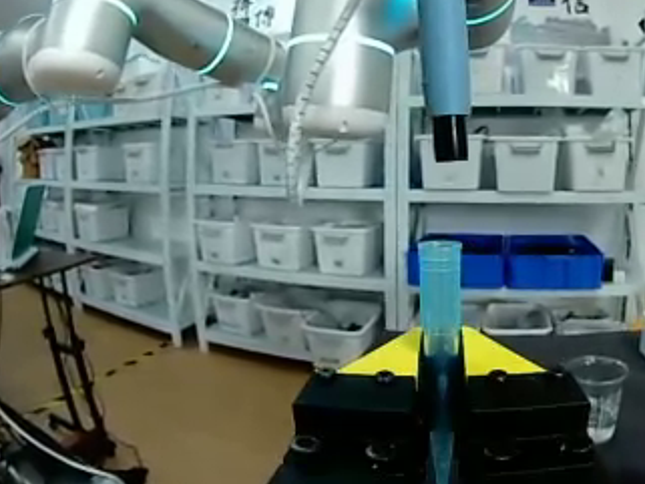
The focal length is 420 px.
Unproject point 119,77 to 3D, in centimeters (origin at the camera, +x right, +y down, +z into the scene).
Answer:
(-26.1, -18.1, 45.0)

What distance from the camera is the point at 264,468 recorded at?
1.387m

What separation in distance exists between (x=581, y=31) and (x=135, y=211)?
3355 millimetres

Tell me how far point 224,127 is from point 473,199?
1.707 m

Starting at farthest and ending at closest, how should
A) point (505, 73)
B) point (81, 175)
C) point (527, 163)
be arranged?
point (81, 175) > point (505, 73) > point (527, 163)

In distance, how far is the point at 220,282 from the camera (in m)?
2.687

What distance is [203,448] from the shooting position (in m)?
1.495

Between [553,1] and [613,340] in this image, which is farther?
[553,1]

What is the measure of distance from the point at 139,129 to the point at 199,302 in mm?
1483

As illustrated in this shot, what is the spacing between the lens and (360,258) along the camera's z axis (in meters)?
1.992

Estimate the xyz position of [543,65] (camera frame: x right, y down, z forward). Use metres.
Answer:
(0.920, -0.754, 1.514)

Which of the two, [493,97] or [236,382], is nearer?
[493,97]

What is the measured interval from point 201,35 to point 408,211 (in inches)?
56.31

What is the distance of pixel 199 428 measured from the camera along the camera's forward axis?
1.633 m

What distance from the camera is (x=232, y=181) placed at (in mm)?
2253

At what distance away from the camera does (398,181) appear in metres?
1.832

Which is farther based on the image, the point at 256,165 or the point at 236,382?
the point at 256,165

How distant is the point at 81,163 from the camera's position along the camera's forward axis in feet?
9.005

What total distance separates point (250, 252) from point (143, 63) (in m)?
1.465

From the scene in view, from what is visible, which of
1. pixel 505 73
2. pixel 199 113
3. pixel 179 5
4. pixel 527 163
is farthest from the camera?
pixel 199 113

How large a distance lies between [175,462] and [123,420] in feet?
1.342

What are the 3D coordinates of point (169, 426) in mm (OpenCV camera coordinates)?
(-700, 791, 1628)

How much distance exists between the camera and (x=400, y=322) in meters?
1.922
